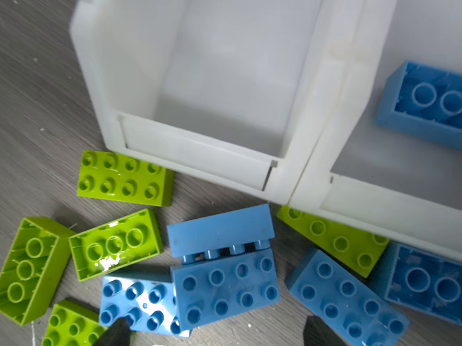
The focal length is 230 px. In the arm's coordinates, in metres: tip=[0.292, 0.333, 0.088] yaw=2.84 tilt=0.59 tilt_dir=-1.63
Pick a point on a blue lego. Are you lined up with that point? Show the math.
Blue lego: at (451, 106)
Where the gripper would land: (229, 296)
Offset right in the picture: about 0.133 m
Offset up in the picture: about 0.104 m
Picture right, in the arm's axes = (cos(yaw), sin(yaw)) = (cos(2.84), sin(2.84)) = (-0.955, 0.297)
Picture up, in the arm's axes = (-sin(yaw), cos(yaw)) = (-0.297, -0.955)
Move = offset right * picture right + offset up * picture up = 0.133 * (-0.955, 0.297) + 0.104 * (-0.297, -0.955) = (-0.158, -0.060) m
Target = tip + move = (0.292, 0.333) + (-0.158, -0.060) = (0.134, 0.273) m
Length of the move = sqrt((-0.158)^2 + (-0.060)^2) = 0.169 m
Lined up (within 0.02 m)? 0.169 >= 0.02, so no
